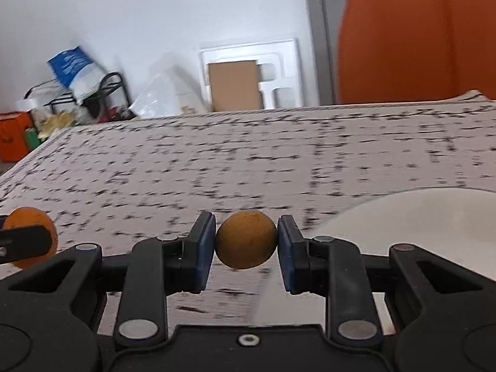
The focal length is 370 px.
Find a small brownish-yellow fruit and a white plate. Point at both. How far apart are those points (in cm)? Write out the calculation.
Small brownish-yellow fruit: at (246, 238), depth ≈ 12.0 cm
White plate: at (463, 218), depth ≈ 20.7 cm
Gap in the image plane ≈ 13.9 cm
Depth gap = 20.7 − 12.0 = 8.7 cm
Total distance = √(gap in the image plane² + depth gap²) = √(13.9² + 8.7²) = 16.4 cm
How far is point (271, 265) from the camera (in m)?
0.246
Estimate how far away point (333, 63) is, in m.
1.640
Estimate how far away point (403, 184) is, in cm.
29.1
